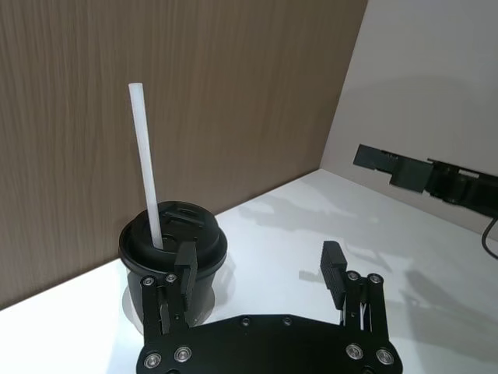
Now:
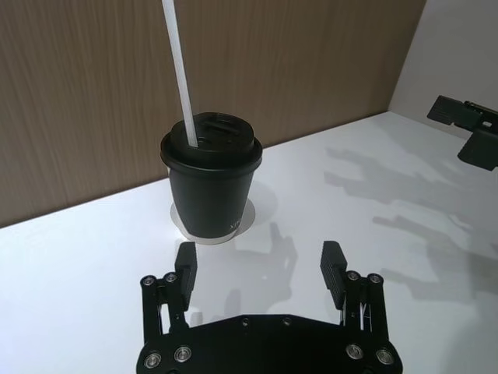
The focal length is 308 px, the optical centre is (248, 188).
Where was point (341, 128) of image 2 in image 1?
[282, 188]
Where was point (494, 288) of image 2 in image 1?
[435, 349]
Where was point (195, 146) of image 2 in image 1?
[161, 247]
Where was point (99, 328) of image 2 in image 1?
out of view
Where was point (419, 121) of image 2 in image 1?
[347, 177]
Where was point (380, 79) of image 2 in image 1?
[312, 142]
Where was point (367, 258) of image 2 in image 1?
hidden
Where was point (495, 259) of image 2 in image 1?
[430, 317]
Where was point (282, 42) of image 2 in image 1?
[230, 117]
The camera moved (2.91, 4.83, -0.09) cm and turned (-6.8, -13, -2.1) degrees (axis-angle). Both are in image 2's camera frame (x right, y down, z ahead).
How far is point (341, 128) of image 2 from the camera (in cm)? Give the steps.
In image 1: (282, 188)
Lens distortion: small
Without the rotation = (282, 188) rotated by (6.8, 13, 2.1) degrees = (357, 153)
Parallax in y = 153 − 128 = 25 px
Pixels from centre = 153 − 188 = -35 px
Depth = (focal length × move down − pixels from centre × move ahead) ÷ parallax = (308 × 4.83 − (-35) × (-0.09)) ÷ 25 = (1487.64 − 3.15) ÷ 25 = 1484.49 ÷ 25 = 59.4 cm
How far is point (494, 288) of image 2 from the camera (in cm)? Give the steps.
In image 1: (435, 349)
Lens distortion: small
Without the rotation = (435, 349) rotated by (6.8, 13, 2.1) degrees = (525, 338)
Parallax in y = 338 − 288 = 50 px
Pixels from centre = 338 − 188 = 150 px
Depth = (focal length × move down − pixels from centre × move ahead) ÷ parallax = (308 × 4.83 − 150 × (-0.09)) ÷ 50 = (1487.64 − (-13.5)) ÷ 50 = 1501.14 ÷ 50 = 30.0 cm
